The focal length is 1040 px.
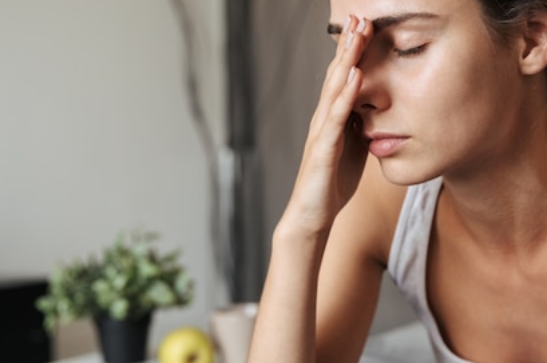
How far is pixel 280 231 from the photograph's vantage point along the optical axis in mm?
1166

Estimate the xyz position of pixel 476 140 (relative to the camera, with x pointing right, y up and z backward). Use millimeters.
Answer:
(226, 46, -1150)

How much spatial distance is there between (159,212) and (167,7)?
30.0 inches

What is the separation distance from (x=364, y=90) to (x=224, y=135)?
9.82 feet

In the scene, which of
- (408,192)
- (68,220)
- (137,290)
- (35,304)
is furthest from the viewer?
(68,220)

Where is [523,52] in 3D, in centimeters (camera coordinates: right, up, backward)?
(29, 15, -120)

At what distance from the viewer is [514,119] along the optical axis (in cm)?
122

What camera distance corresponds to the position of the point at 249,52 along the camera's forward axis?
157 inches

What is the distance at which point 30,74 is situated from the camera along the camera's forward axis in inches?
132

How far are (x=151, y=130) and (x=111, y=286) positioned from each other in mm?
1854

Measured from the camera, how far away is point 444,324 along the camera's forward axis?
139 cm

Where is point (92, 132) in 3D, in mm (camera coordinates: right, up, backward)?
(-617, 167, -3583)

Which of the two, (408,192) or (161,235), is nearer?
(408,192)

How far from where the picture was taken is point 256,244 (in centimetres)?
395

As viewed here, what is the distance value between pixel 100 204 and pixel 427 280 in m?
2.37

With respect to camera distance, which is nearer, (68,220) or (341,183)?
(341,183)

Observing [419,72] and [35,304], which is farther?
[35,304]

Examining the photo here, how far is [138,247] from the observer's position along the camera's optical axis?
82.1 inches

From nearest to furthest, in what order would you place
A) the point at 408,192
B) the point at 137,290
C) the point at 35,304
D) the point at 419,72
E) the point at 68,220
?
the point at 419,72
the point at 408,192
the point at 137,290
the point at 35,304
the point at 68,220

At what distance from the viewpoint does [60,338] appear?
3.42m

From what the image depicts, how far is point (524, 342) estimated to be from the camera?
134 cm

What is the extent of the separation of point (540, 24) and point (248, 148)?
9.19 feet

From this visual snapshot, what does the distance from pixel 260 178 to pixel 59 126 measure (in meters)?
0.85
